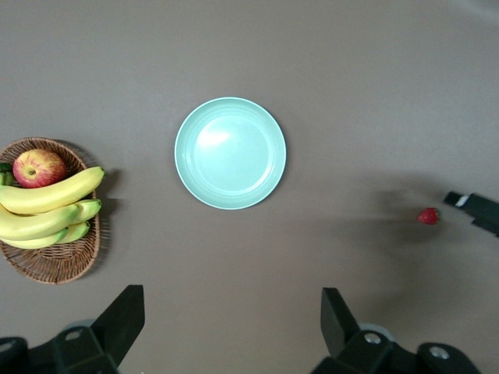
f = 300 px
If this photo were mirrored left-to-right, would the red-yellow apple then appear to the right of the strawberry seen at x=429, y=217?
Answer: yes
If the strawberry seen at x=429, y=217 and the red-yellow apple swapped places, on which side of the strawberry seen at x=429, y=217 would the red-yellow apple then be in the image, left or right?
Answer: right
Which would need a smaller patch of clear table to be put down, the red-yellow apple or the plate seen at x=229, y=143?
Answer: the red-yellow apple
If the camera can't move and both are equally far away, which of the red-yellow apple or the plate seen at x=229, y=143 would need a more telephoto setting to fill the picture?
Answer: the red-yellow apple
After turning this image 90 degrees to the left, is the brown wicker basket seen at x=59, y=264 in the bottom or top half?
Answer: bottom
